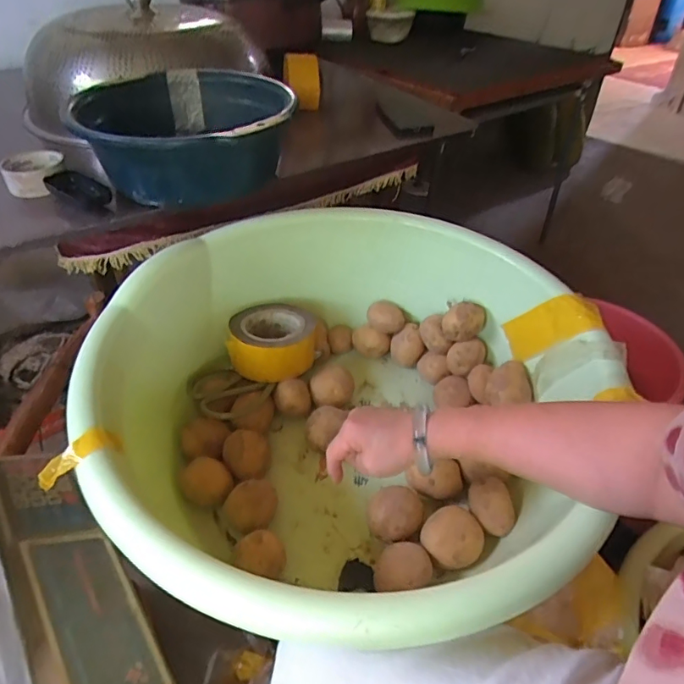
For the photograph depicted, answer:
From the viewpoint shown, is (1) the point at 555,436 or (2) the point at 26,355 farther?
(2) the point at 26,355

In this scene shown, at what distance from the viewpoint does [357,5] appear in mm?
1922

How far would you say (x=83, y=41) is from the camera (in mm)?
870

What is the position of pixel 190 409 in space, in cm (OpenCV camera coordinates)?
(-20.7, 9.2, 68.3)

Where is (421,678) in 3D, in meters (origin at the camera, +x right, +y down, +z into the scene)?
(0.061, 0.259, 0.383)

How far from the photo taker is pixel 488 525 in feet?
1.90

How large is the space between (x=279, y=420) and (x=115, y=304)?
0.928ft

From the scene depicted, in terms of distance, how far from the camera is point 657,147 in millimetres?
2100

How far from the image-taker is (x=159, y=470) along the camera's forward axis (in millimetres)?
576

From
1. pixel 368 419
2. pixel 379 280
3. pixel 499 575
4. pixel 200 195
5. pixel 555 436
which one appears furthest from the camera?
pixel 379 280

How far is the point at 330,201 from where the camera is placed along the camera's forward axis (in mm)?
945

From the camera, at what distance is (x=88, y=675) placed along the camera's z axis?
446 millimetres

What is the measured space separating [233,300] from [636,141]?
207.2 cm

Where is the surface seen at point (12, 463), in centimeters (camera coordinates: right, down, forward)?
(-40.6, 15.0, 61.4)

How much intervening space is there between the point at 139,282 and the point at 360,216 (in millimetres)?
328

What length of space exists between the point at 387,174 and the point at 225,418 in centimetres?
61.4

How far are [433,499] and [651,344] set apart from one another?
0.57 m

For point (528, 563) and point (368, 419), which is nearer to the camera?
point (528, 563)

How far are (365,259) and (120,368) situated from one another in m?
0.40

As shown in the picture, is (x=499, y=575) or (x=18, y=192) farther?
(x=18, y=192)

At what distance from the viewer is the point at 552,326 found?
603mm

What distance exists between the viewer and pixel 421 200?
2138 mm

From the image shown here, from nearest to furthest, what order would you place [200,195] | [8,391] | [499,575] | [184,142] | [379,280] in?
1. [499,575]
2. [184,142]
3. [200,195]
4. [379,280]
5. [8,391]
